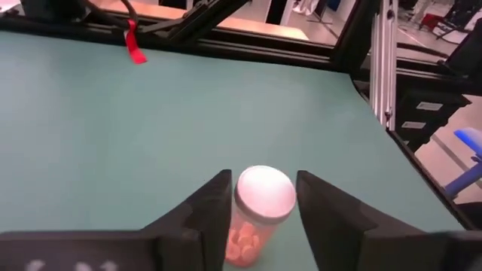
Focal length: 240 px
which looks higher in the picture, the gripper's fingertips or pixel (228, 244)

the gripper's fingertips

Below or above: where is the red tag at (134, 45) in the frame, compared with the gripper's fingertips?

above

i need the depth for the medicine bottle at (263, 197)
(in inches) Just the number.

4.0

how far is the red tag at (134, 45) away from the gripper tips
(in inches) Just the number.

9.5

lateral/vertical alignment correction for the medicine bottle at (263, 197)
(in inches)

left by 0.1, then down by 0.1

